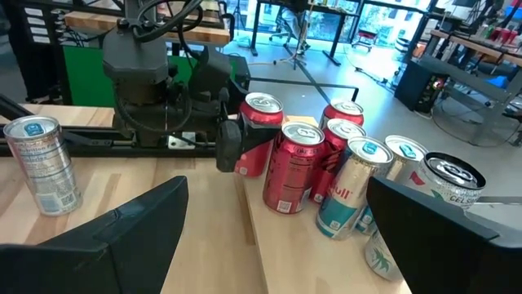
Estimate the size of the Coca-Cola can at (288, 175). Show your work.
Actual span: about 12.3 cm
Opposite edges: (278, 211), (305, 123)
Span in pixels = sqrt((305 - 278)^2 + (211 - 123)^2) = 92 px
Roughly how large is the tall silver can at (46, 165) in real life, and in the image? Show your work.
Actual span: about 13.8 cm
Opposite edges: (27, 116), (65, 213)
Span in pixels = sqrt((65 - 27)^2 + (213 - 116)^2) = 104 px
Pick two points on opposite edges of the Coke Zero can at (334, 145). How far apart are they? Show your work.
Actual span: about 10.0 cm
Opposite edges: (311, 183), (350, 122)
Span in pixels = sqrt((350 - 311)^2 + (183 - 122)^2) = 72 px
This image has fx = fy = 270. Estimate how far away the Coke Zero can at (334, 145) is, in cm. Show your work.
Distance = focal length * actual span / span in pixels = 270 * 10.0 / 72 = 37.5 cm
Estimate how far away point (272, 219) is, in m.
0.36
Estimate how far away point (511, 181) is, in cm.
215.6
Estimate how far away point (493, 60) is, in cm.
307.2
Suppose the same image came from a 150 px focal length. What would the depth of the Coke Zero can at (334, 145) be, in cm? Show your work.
Distance = focal length * actual span / span in pixels = 150 * 10.0 / 72 = 20.8 cm
